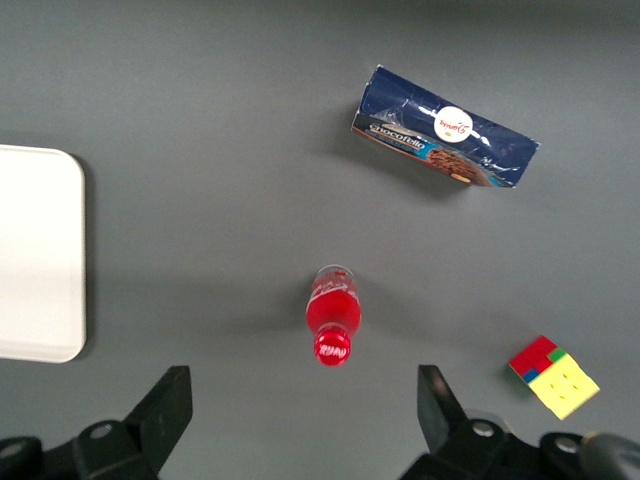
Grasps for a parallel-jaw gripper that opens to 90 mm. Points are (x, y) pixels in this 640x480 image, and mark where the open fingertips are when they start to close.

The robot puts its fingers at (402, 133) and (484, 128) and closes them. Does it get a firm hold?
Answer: No

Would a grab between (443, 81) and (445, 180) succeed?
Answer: Yes

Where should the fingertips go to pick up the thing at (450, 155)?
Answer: [[423, 167], [464, 93]]

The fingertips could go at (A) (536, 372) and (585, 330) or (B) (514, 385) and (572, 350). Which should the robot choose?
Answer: B

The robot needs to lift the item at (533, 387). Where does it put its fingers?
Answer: [[523, 394], [574, 353]]

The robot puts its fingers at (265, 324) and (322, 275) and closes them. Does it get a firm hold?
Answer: No

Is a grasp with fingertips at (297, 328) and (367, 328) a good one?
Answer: Yes

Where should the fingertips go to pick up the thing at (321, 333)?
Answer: [[302, 326], [362, 327]]

